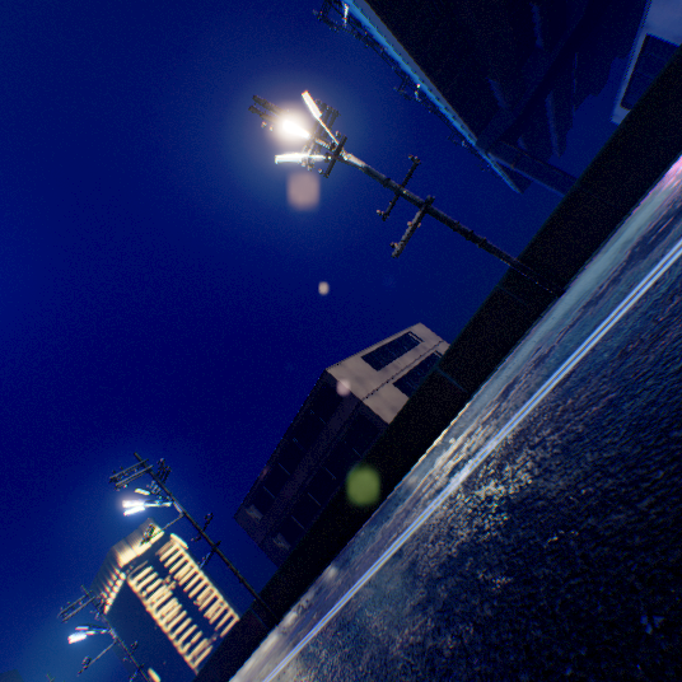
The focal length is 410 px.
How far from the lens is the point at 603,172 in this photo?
9093mm

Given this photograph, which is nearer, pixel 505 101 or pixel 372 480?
pixel 372 480

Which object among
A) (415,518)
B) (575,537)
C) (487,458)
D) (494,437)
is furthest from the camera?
(415,518)

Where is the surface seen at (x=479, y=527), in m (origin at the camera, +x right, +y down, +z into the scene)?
(0.76, 1.03, 2.29)

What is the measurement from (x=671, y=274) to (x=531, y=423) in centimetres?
129

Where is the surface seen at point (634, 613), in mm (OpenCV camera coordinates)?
(622, 578, 893)

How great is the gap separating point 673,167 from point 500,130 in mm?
38131

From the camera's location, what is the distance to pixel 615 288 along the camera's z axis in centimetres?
397

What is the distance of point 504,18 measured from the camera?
2607 cm

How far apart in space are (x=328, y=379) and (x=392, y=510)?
59.7 feet

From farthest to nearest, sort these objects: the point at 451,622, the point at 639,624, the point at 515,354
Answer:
the point at 515,354 > the point at 451,622 > the point at 639,624

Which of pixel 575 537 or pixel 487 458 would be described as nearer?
pixel 575 537

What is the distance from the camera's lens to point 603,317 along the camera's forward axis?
3.44 m

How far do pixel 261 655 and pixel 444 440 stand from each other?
8058 mm

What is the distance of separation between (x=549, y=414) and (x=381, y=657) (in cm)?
174

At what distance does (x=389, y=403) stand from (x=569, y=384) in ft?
78.7

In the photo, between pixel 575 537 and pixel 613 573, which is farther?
pixel 575 537

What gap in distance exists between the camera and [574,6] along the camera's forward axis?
117 feet

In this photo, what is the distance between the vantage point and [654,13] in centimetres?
1712

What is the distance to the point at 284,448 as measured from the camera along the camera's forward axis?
96.9 ft

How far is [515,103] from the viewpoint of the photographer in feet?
127

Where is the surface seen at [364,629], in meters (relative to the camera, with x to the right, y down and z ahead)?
(0.17, 2.04, 2.94)

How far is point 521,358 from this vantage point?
7262mm
